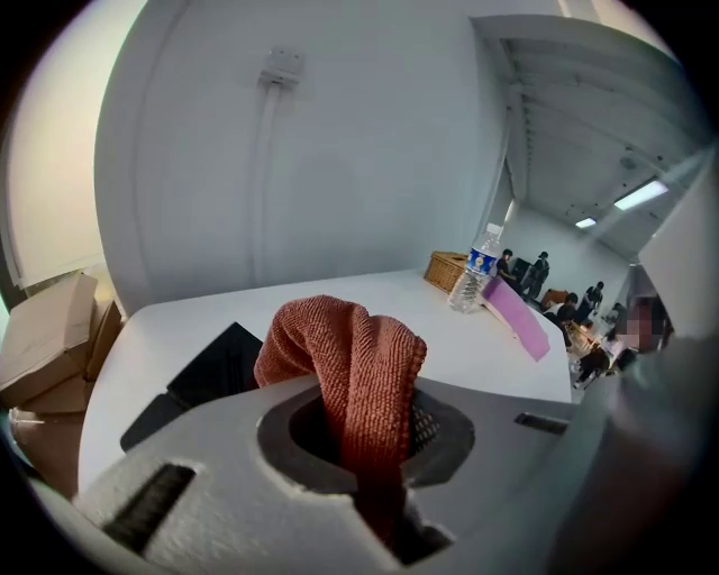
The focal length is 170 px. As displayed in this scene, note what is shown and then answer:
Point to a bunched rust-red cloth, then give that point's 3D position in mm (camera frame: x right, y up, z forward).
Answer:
(344, 361), at (-7, -35, 76)

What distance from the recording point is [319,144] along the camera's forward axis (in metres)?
0.334

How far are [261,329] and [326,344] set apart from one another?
0.224m

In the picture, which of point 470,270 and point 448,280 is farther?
point 448,280

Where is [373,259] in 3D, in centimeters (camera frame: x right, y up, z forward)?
(5.1, 10.3, 63.0)

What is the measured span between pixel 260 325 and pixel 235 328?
158 mm

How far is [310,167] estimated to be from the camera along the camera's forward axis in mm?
355

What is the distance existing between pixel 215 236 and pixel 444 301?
0.588m

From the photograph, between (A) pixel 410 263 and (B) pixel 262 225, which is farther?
(A) pixel 410 263

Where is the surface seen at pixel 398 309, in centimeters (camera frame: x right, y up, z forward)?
(8.4, -4.9, 36.7)

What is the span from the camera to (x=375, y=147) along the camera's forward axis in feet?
1.381

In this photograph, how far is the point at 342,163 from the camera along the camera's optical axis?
1.292ft

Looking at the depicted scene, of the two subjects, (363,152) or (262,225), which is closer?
(262,225)

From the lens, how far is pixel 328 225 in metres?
0.463

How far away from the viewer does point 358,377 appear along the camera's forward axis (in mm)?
69

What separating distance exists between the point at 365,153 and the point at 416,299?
1.434 ft

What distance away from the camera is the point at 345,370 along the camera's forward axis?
0.073 meters

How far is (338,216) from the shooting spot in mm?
467
